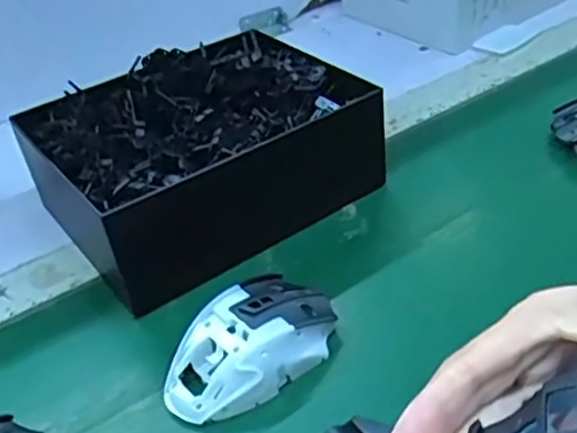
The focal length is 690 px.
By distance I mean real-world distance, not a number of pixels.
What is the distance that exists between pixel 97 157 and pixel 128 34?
1.531ft

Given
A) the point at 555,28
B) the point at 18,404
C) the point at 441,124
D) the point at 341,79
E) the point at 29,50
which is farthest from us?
the point at 29,50

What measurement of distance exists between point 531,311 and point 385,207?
32.4 centimetres

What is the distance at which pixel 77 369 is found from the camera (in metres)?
0.45

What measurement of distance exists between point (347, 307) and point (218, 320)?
0.09 meters

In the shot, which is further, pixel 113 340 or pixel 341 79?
pixel 341 79

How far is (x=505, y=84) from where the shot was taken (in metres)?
0.68

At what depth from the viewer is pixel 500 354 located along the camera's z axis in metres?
0.22

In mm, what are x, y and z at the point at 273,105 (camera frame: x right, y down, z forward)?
(-12, -87, 547)

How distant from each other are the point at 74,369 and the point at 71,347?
20 mm

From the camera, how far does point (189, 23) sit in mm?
955

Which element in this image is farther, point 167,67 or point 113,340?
point 167,67

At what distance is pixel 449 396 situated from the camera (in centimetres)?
20.9

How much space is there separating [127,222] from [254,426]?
0.15m

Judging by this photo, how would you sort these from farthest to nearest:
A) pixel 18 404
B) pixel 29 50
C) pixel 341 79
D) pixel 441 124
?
pixel 29 50 > pixel 441 124 > pixel 341 79 > pixel 18 404

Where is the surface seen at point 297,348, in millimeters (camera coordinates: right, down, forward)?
(5, 79, 415)

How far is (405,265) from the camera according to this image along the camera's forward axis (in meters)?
0.51

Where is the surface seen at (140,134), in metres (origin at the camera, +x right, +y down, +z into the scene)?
(-0.116, -0.064, 0.552)

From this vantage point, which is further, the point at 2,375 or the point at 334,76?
the point at 334,76

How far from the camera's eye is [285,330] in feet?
1.35

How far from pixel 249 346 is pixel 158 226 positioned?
0.348 feet

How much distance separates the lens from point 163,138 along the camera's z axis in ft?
1.77

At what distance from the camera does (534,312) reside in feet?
0.74
